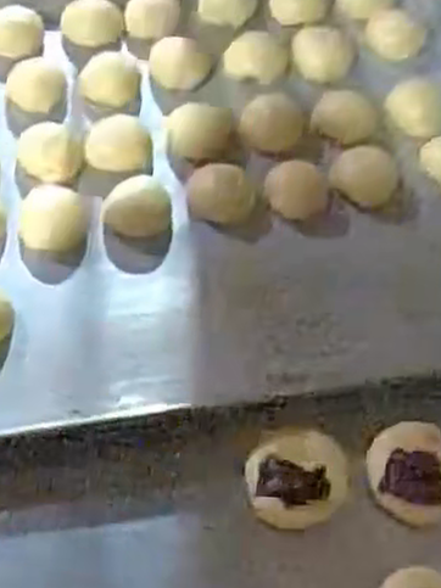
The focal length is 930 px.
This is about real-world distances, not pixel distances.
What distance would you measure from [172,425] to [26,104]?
348 mm

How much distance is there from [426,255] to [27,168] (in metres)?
0.34

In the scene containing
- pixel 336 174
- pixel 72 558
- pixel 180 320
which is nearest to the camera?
pixel 72 558

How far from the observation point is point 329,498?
2.132 feet

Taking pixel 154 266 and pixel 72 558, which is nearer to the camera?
pixel 72 558

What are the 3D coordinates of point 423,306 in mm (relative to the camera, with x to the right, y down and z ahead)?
(157, 9, 750)

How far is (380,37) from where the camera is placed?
37.53 inches

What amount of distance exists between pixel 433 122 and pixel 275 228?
0.18m

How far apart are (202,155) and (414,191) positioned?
18.2 centimetres

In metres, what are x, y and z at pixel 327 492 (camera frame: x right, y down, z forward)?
(0.072, 0.136, 0.652)

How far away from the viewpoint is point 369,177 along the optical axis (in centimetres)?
80.5

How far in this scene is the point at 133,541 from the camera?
0.64m

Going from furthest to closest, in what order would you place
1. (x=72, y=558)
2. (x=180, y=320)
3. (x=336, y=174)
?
1. (x=336, y=174)
2. (x=180, y=320)
3. (x=72, y=558)

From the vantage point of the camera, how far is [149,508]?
0.64m

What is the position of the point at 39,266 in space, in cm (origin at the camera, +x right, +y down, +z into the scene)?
(-14.5, -2.3, 73.2)

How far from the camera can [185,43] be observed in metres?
0.88

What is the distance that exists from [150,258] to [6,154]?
155 millimetres

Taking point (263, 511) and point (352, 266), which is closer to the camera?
point (263, 511)

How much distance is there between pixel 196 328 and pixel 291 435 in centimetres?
11.3

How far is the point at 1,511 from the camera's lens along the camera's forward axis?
62.7cm

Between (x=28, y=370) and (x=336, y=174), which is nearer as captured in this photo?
(x=28, y=370)

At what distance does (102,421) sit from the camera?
25.56 inches

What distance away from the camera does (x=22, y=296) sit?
717 mm
